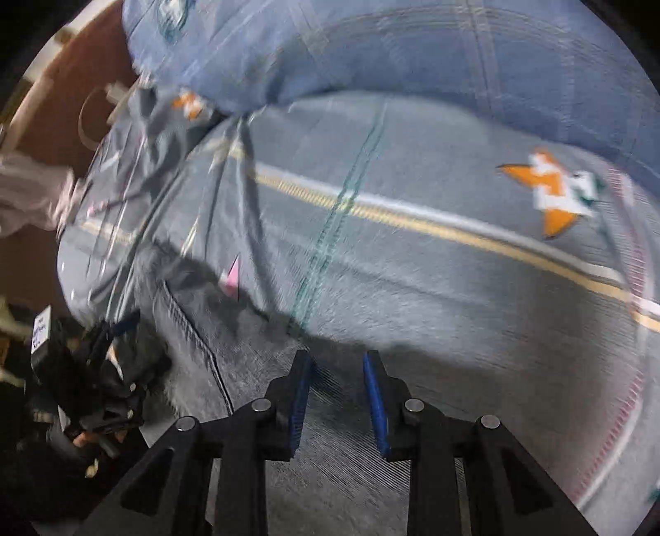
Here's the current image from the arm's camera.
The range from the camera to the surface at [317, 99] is 260 millimetres.
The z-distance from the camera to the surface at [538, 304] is 121 millimetres.
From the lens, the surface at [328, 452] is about 135 millimetres away.
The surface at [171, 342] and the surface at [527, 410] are 270 millimetres apart.
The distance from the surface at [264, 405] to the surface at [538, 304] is 158 millimetres.
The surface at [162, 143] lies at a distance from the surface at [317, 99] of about 332 millimetres.
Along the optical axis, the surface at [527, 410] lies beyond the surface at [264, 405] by 31 millimetres.
